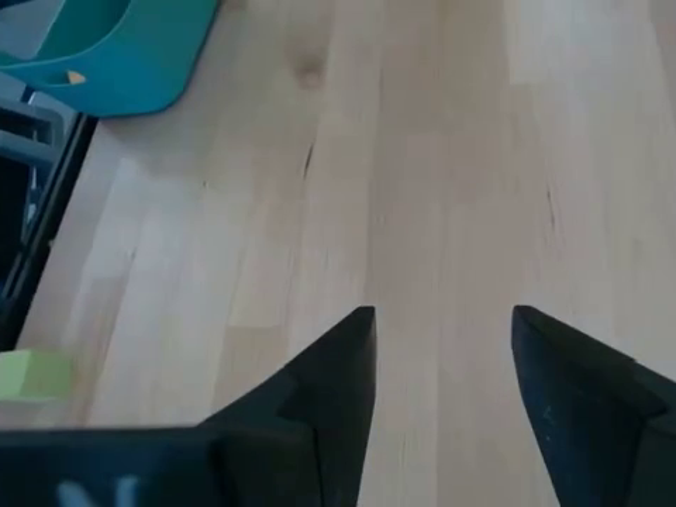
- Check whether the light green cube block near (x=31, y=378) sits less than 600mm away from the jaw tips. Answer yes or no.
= Yes
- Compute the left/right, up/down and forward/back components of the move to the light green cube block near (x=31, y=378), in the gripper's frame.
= Left 256mm; down 124mm; forward 149mm
